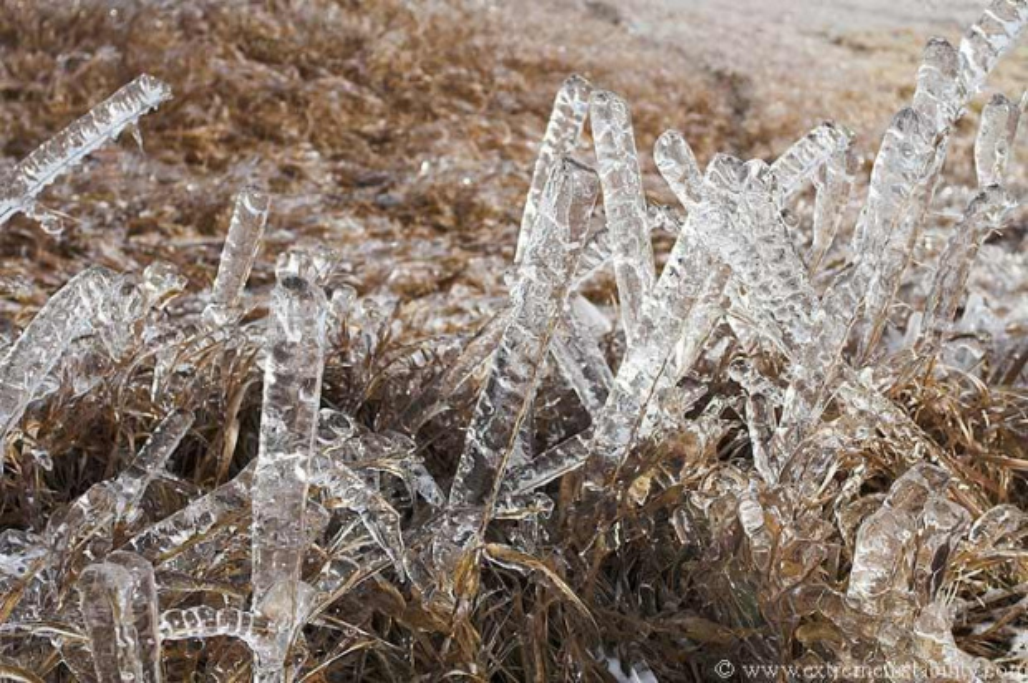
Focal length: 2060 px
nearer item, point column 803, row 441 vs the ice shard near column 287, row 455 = the ice shard near column 287, row 455
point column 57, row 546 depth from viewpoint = 712 millimeters
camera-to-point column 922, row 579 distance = 675 millimeters
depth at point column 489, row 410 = 712 millimeters
